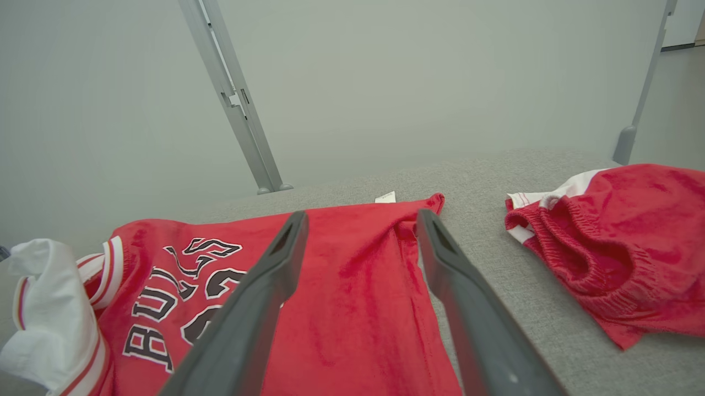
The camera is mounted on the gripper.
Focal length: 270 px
1. Compared with the surface at (405, 91), is the surface at (222, 229) closer to the camera?
1: No
2: Yes
2
2. Tell me: the surface at (443, 47) or the surface at (380, 272), which is nearer the camera?
1: the surface at (380, 272)
2: the surface at (443, 47)
1
3. what depth is the surface at (621, 72) at
1: 346mm
2: 619mm
3: 194mm
4: 108mm
2
